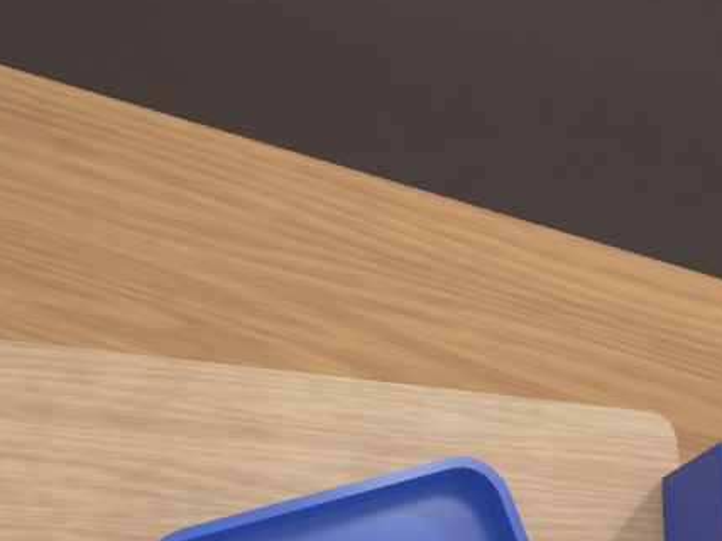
What's the 3D distance point (415, 213) to point (389, 330), in centimetres? A rough figure will do.
Answer: Around 8 cm.
how much further back is point (648, 5) compared to point (389, 330)
(in centimetres) A rough figure will do.
Answer: 15 cm.
How far is point (46, 508) from where the picture was taken, in centimetres? A rough figure will do.
Answer: Roughly 40 cm.
Point (196, 482) to point (643, 430), how far, in centimetres? A rough figure will do.
Answer: They're about 24 cm apart.
In this picture, how far from the camera is point (415, 213), in centimetres? A rough figure will do.
Answer: 51 cm from the camera.
Tell me how far into the scene point (648, 440) sits, measured from the camera. (in centimetres) A rough figure will do.
Answer: I'd say 46 cm.
Please verify whether the lens is less than 64 cm from point (196, 482).
Answer: yep
camera to point (643, 430) distance pls
(in centimetres) A rough figure will do.
Answer: Roughly 46 cm.
